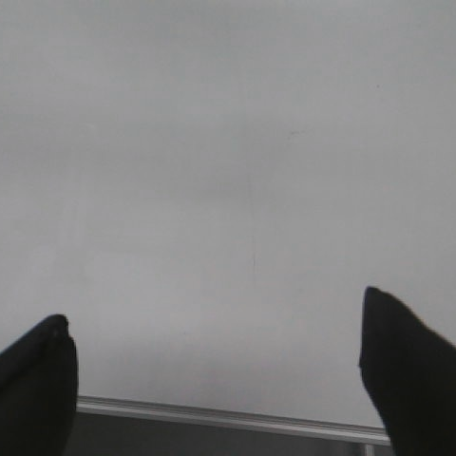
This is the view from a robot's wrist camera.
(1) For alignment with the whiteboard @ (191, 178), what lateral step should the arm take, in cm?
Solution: Left 1.9 cm
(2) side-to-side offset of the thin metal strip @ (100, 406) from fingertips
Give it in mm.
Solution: Left 102 mm
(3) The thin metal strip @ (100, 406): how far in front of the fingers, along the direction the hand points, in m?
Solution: 0.225 m
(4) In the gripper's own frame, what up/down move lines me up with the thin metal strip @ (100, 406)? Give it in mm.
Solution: Down 224 mm
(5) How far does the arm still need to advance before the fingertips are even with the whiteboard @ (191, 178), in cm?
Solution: 20.6 cm
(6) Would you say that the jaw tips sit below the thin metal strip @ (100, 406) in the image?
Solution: No
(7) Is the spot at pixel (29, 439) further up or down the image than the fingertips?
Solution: Down
